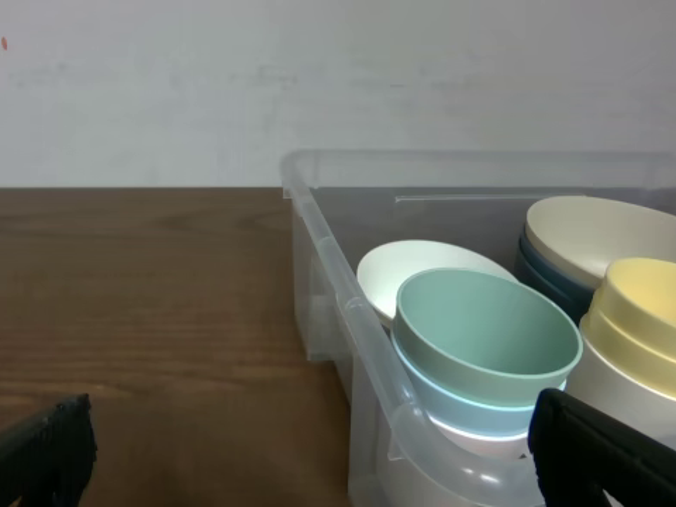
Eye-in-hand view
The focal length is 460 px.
Two claims: the teal cup at pixel (x=486, y=337) is to the left of the yellow cup at pixel (x=673, y=307), or the teal cup at pixel (x=486, y=337) is to the right of the yellow cup at pixel (x=673, y=307), from the camera's view. Which direction appears in the true claim: left or right? Answer: left
Pushing the teal cup at pixel (x=486, y=337) from its left side in the image, would it travel toward the middle or the edge of the photo? Answer: the edge
